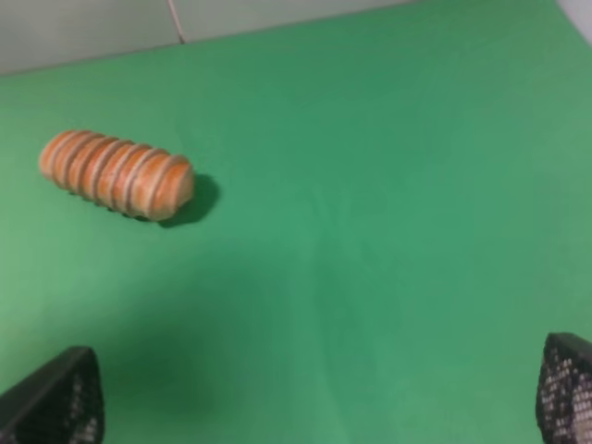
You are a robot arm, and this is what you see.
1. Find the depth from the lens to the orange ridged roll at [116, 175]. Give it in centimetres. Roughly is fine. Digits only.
45
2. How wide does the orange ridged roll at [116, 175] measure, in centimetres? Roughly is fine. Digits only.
6
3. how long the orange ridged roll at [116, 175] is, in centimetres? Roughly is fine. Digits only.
14
